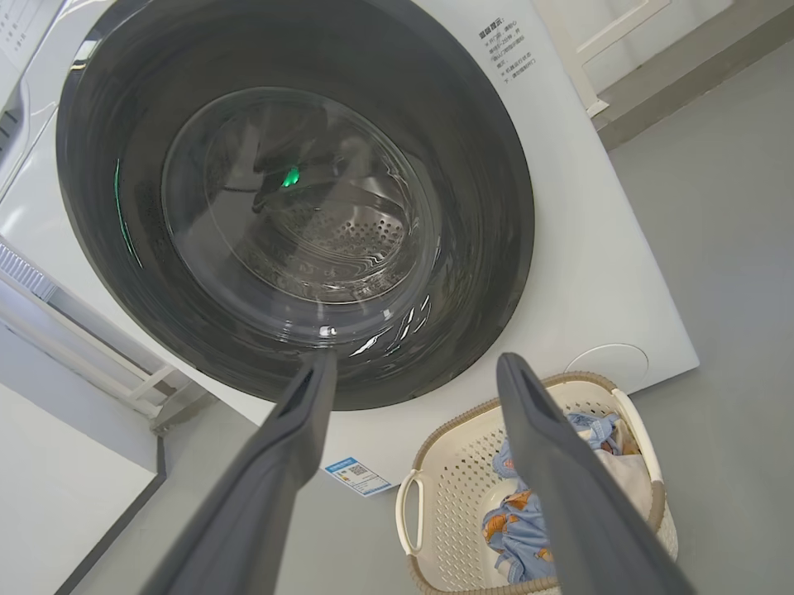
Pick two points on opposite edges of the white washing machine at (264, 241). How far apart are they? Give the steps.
True size ≈ 69.0 cm
Endpoints: (6, 241), (645, 241)
Apparent size = 645 − 6 = 639 px
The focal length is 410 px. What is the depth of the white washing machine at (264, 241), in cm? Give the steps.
Distance from the camera = focal length × true size / apparent size = 410 × 69.0 / 639 = 44.3 cm
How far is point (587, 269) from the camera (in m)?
0.434
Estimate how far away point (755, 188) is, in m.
0.683
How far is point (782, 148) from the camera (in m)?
0.704
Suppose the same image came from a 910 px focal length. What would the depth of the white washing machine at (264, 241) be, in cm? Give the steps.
Distance from the camera = focal length × true size / apparent size = 910 × 69.0 / 639 = 98.3 cm
